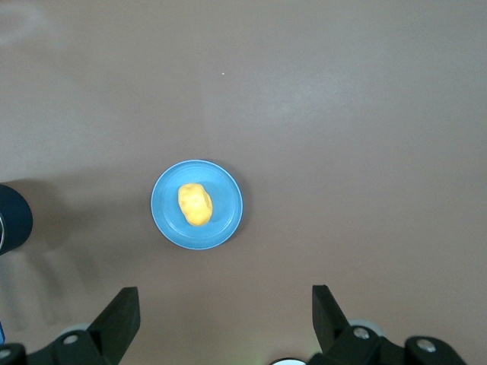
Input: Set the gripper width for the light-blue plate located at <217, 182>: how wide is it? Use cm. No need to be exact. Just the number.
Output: 20
